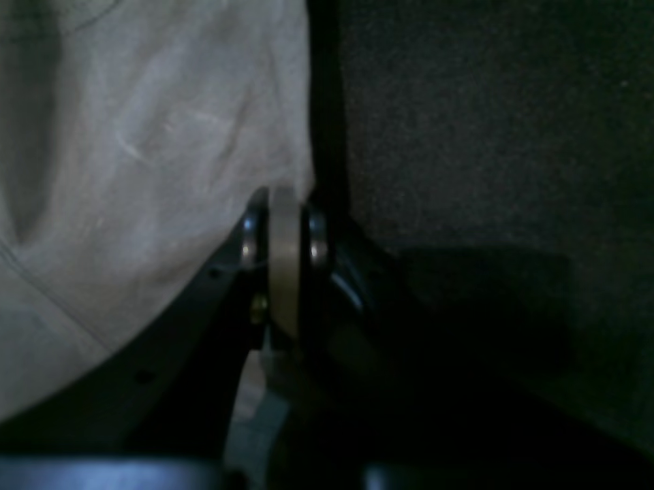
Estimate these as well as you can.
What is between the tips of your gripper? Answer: The edge of the greyish cloth is between the gripper's tips.
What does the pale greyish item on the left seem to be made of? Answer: It seems to be made of soft fabric.
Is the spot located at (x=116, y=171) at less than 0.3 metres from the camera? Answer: yes
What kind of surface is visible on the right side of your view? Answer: A dark, fabric-like surface
